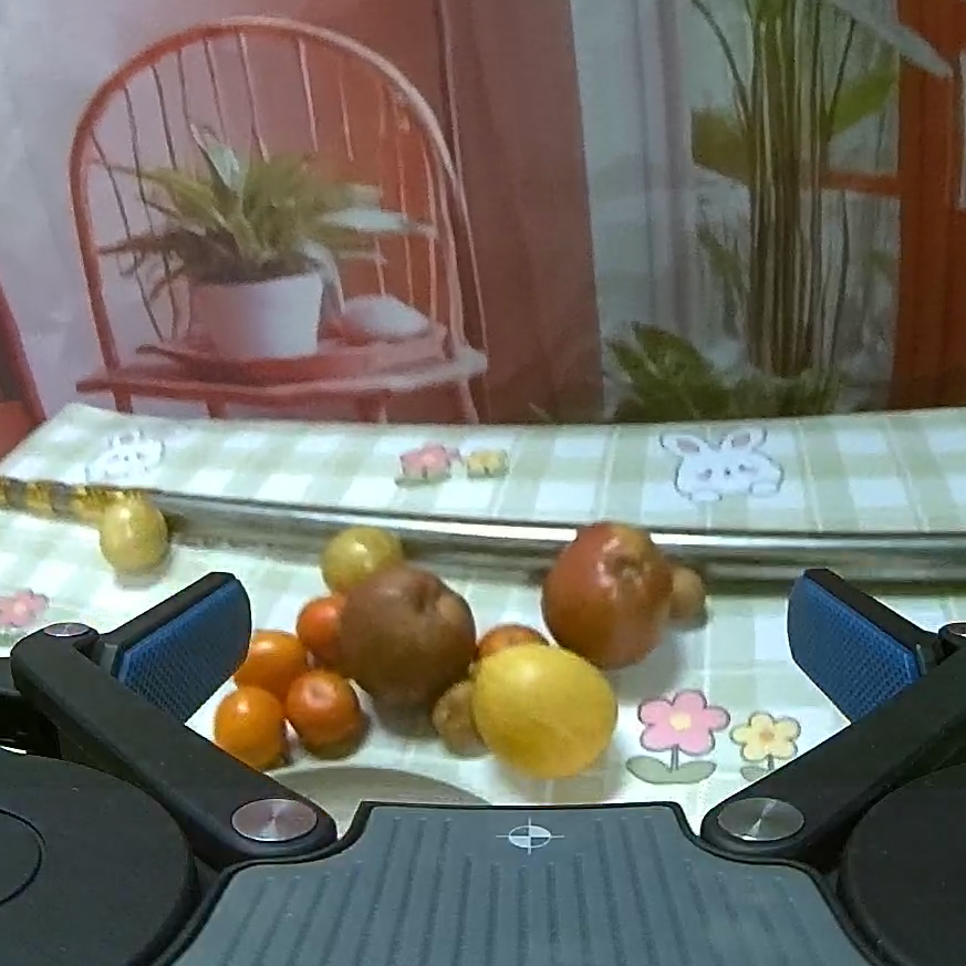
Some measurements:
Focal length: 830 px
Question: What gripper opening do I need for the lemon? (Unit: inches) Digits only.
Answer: 2.4

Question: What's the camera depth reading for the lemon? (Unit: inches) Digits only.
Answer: 13.0

